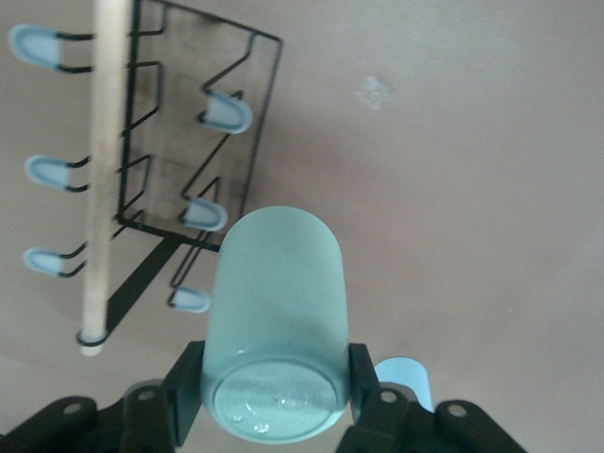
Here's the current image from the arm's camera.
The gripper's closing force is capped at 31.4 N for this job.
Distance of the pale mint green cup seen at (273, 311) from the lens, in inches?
5.1
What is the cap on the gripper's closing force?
The closing force is capped at 31.4 N.
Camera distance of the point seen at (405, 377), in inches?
17.9
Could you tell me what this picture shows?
A black gripper holds a pale mint green cup near a black wire rack with light blue tips and a wooden rod, against a plain beige-grey surface.
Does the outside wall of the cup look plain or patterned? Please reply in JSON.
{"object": "cup", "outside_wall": "plain"}
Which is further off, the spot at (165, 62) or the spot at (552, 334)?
spot at (552, 334)
